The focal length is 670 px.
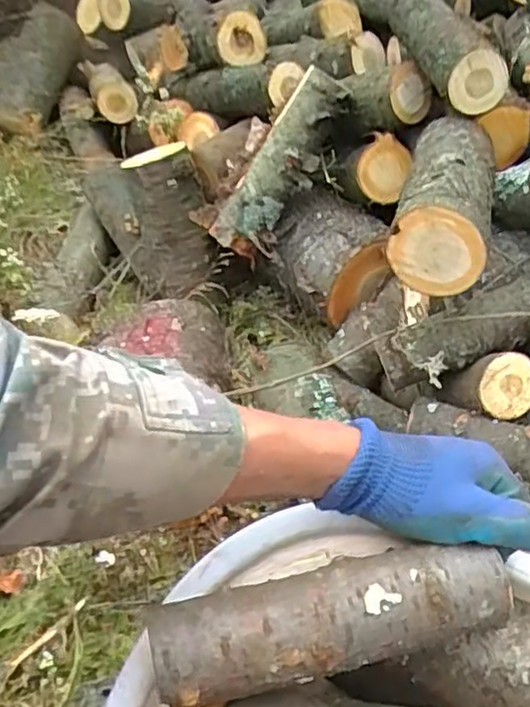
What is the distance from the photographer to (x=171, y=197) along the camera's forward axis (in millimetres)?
790

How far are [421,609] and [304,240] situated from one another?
51.4cm

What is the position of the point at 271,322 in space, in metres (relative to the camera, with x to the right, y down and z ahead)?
(0.012, -0.038, 0.867)

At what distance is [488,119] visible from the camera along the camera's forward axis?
26.83 inches

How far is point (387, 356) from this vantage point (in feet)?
1.93

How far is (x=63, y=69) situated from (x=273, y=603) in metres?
1.14

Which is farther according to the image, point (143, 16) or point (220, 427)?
point (143, 16)

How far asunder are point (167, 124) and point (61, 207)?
0.25 meters

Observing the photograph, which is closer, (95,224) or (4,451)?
(4,451)

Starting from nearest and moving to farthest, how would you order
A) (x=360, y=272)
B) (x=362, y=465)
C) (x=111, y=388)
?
(x=111, y=388) < (x=362, y=465) < (x=360, y=272)

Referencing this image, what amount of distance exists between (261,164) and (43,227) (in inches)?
15.92

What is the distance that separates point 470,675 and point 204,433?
228 mm

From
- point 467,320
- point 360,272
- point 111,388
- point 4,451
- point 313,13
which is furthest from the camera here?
point 313,13

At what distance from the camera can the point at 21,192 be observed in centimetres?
110.8

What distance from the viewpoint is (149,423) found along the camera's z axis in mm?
335

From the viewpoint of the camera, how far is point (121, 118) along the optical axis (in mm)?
1043

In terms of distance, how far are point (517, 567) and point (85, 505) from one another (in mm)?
280

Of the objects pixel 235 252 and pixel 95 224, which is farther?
pixel 95 224

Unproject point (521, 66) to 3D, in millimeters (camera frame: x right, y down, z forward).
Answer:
(278, -309, 701)

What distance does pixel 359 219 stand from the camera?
79.8 cm

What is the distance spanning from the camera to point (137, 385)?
0.35 m

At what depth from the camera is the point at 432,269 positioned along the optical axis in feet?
1.78

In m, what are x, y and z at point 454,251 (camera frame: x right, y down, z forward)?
(0.152, -0.082, 0.522)
